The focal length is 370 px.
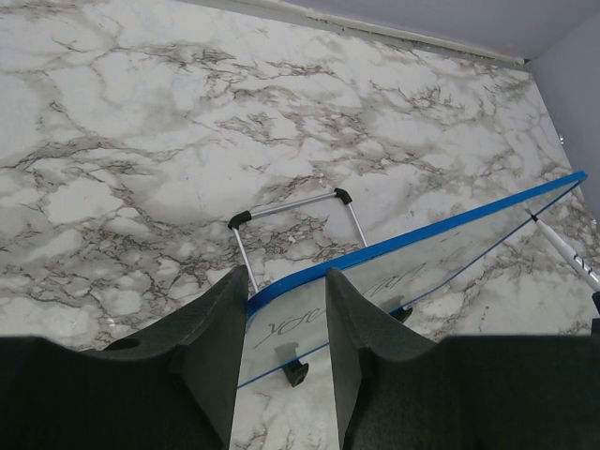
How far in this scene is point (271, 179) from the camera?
0.413 m

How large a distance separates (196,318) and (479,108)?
2.258 ft

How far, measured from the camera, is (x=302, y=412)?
0.349 meters

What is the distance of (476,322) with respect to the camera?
48.3 centimetres

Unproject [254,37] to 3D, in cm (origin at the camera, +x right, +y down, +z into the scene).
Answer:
(-6.2, -24.6, 46.7)

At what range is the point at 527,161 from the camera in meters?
0.658

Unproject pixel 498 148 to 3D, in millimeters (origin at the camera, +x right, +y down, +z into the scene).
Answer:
(337, -140, 630)

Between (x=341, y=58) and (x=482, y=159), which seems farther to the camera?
(x=482, y=159)

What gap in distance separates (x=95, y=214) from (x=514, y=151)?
660 mm

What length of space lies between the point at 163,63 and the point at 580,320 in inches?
27.84

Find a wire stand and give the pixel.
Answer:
[294,203]

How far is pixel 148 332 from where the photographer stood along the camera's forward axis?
8.4 centimetres

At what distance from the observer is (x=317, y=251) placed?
409mm

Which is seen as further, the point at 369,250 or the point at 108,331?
the point at 108,331

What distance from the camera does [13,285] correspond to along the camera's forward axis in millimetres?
282

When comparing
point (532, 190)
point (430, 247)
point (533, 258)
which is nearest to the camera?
point (430, 247)

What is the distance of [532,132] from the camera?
0.698 m

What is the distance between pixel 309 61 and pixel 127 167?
0.287 m
